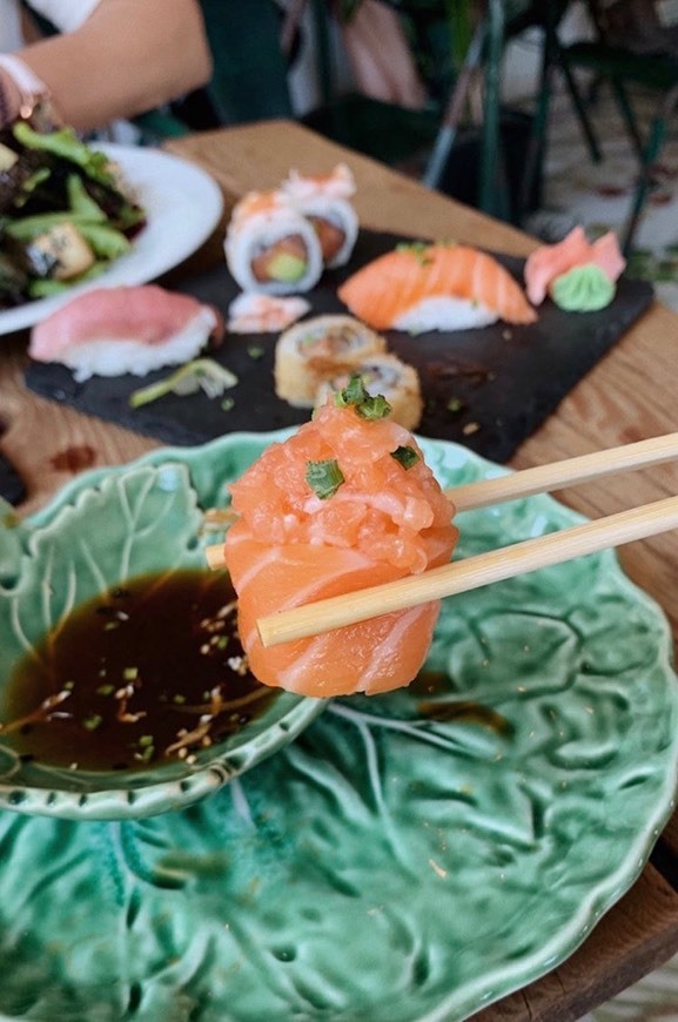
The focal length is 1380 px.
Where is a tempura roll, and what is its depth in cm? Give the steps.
Position in the image: (320, 355)
Edge pixels: (275, 382), (367, 327)
Apparent size = √((367 − 275)² + (382 − 327)²) = 107 px
Physical size ≈ 3.9 cm
Distance = focal length × physical size / apparent size = 1380 × 3.9 / 107 = 50.3 cm
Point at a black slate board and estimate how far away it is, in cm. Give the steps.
Position in the image: (444, 367)
Edge pixels: (35, 390), (623, 334)
Apparent size = √((623 − 35)² + (390 − 334)²) = 591 px
Physical size ≈ 22.0 cm
Distance = focal length × physical size / apparent size = 1380 × 22.0 / 591 = 51.4 cm
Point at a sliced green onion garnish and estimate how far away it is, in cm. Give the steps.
Position in the image: (188, 382)
Edge pixels: (129, 396), (230, 371)
Apparent size = √((230 − 129)² + (396 − 371)²) = 104 px
Physical size ≈ 3.9 cm
Distance = focal length × physical size / apparent size = 1380 × 3.9 / 104 = 51.8 cm
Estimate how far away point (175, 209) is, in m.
0.603
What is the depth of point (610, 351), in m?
0.521
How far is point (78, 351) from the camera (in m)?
0.521
